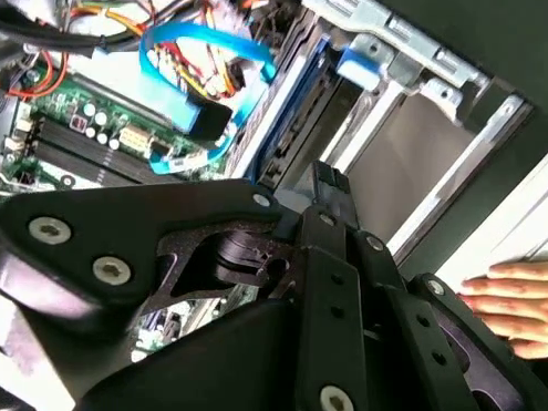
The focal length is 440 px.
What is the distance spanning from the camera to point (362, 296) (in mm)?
110

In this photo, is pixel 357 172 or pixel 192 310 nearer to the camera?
pixel 357 172

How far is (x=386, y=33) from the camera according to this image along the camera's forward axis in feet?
0.519

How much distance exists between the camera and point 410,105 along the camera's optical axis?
12.10 inches

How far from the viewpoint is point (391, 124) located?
1.084ft

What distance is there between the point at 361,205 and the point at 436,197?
12.5 cm

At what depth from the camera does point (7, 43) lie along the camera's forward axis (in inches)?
10.99

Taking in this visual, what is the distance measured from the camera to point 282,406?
6.5cm

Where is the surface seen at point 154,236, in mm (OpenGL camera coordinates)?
(-23, -6, -84)

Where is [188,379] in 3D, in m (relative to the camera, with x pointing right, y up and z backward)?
(-0.013, -0.026, -0.065)

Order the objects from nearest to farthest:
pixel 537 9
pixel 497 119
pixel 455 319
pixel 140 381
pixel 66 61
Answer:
pixel 140 381 → pixel 455 319 → pixel 537 9 → pixel 497 119 → pixel 66 61

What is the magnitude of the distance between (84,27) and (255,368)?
0.276 meters

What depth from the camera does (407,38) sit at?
0.158 m

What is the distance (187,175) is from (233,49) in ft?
0.519

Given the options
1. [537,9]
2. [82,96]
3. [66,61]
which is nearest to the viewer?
[537,9]

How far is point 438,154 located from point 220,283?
0.169 meters

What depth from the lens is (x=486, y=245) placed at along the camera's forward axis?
41.5 centimetres

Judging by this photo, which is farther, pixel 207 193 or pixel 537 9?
pixel 537 9

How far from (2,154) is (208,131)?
11.87 inches

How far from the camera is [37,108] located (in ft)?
1.091

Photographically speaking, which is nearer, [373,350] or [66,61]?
[373,350]

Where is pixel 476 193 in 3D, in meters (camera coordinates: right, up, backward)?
(0.087, 0.005, -0.185)

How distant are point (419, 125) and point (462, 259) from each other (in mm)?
201
